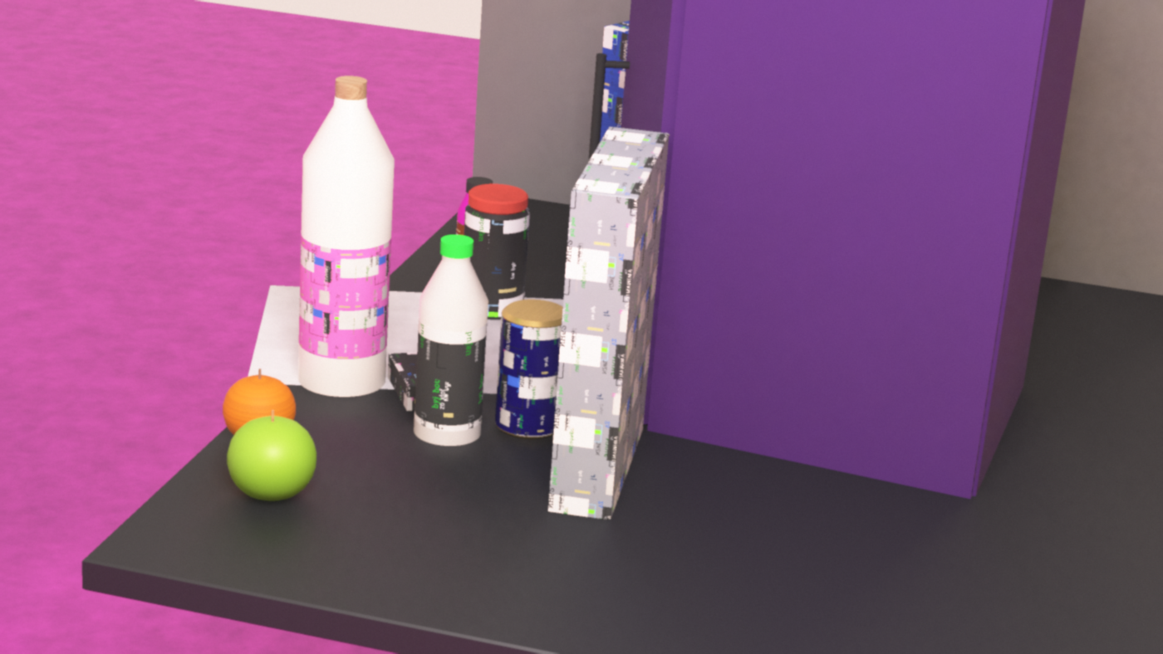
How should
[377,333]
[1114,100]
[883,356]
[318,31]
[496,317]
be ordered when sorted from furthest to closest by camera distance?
[318,31] → [1114,100] → [496,317] → [377,333] → [883,356]

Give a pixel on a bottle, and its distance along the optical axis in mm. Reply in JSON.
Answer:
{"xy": [451, 349], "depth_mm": 1963}

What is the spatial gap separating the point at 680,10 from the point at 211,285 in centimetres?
291.0

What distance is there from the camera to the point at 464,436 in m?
2.002

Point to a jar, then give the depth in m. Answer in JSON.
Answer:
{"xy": [498, 242], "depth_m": 2.268}

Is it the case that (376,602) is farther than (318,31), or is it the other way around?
(318,31)

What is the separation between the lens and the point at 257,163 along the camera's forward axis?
5.517 m

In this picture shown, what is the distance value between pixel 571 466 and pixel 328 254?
348mm

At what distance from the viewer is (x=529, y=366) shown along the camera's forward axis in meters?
1.993

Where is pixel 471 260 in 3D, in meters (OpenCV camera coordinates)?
(-0.119, -0.072, 2.285)

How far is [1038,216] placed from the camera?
204.5 cm

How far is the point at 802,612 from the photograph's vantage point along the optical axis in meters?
1.747

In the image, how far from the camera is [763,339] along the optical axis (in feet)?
6.527

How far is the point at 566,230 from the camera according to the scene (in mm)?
2603

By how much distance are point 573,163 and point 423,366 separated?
75.0 cm

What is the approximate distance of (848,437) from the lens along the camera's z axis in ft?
6.540

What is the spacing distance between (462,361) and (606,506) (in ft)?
0.682

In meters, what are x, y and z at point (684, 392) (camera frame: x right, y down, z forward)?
(0.100, 0.064, 2.036)

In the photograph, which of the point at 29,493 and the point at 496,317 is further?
the point at 29,493
